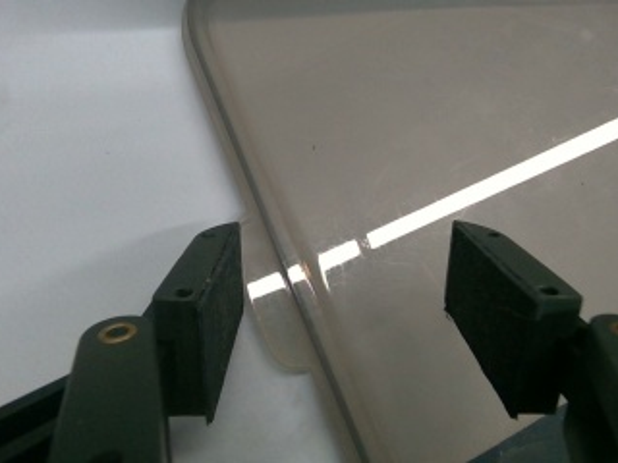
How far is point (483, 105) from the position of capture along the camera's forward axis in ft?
0.544

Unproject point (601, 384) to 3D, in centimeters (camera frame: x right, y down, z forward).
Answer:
(3.9, 2.0, 5.6)

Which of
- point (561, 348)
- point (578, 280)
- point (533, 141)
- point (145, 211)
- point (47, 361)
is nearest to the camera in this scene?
point (561, 348)

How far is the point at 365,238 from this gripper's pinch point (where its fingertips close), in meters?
0.015

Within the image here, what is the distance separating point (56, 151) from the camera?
0.364ft

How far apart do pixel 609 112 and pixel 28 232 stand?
0.226 metres

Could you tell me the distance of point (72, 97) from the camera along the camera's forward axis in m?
0.120

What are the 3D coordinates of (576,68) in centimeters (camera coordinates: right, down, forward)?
(12.5, -7.6, 19.6)

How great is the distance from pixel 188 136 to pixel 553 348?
0.105 m

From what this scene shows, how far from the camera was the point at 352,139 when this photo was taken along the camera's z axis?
14.0cm

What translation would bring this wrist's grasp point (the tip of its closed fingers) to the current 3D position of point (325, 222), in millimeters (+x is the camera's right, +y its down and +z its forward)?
(-4, -9, 10)

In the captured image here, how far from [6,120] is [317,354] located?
0.104m

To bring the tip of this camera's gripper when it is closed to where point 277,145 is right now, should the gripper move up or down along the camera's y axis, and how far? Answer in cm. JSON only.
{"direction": "up", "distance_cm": 3.3}

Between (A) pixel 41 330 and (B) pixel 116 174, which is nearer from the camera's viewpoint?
(A) pixel 41 330

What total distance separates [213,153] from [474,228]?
0.075m

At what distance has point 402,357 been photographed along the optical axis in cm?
11.0

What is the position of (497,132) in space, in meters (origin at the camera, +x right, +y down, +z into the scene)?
(0.072, -0.038, 0.161)

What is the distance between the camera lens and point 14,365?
0.286 feet

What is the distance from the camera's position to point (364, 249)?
12.2cm

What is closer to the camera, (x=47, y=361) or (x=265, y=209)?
(x=47, y=361)

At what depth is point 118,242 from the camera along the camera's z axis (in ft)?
0.343

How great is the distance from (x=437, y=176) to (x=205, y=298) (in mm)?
101

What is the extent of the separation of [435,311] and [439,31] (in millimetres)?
126

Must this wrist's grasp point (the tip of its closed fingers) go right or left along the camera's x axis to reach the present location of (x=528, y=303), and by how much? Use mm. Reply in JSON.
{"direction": "right", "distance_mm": 26}

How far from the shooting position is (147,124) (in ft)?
0.400

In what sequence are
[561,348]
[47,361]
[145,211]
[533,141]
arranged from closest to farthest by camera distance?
[561,348], [47,361], [145,211], [533,141]
